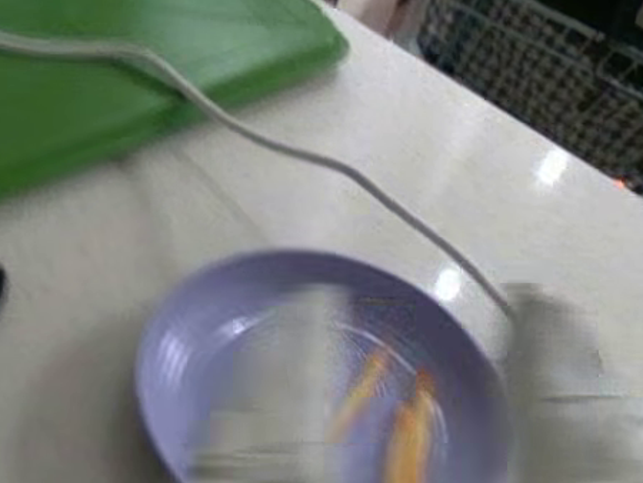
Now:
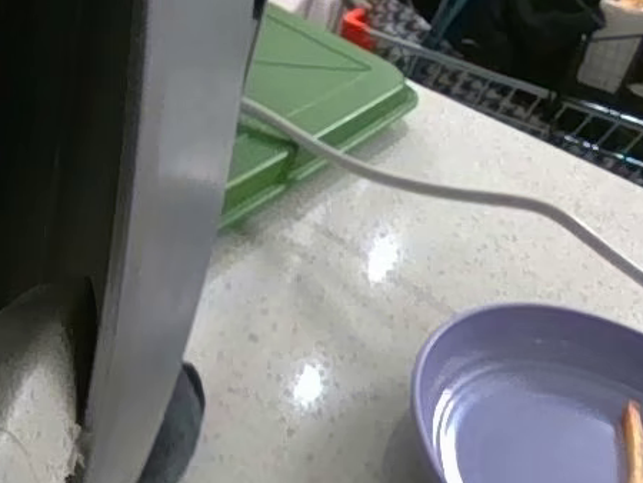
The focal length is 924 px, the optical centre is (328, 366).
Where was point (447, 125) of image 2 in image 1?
[383, 75]
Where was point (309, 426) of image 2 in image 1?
[94, 324]
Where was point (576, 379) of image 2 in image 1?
[353, 321]
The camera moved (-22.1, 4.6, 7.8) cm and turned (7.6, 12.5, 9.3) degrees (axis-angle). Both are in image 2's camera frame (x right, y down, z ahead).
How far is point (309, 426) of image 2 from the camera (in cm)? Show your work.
Match in image 1: (94, 324)
Lens distortion: small
Without the rotation = (94, 324) rotated by (-7.6, -12.5, -9.3) degrees = (-132, 508)
Disparity in x = -132 - 309 = -441 px
Pixels from centre = -132 - 328 = -460 px
Depth = (focal length * move right - pixels from centre * move ahead) / disparity = (924 * (-22.1) - (-460) * 7.8) / (-441) = (-20420.4 - (-3588)) / (-441) = -16832.4 / (-441) = 38.2 cm
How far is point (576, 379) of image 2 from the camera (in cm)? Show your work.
Match in image 1: (353, 321)
Lens distortion: small
Without the rotation = (353, 321) rotated by (-7.6, -12.5, -9.3) degrees = (152, 457)
Disparity in x = 152 - 576 = -424 px
Pixels from centre = 152 - 328 = -176 px
Depth = (focal length * move right - pixels from centre * move ahead) / disparity = (924 * (-22.1) - (-176) * 7.8) / (-424) = (-20420.4 - (-1372.8)) / (-424) = -19047.6 / (-424) = 44.9 cm
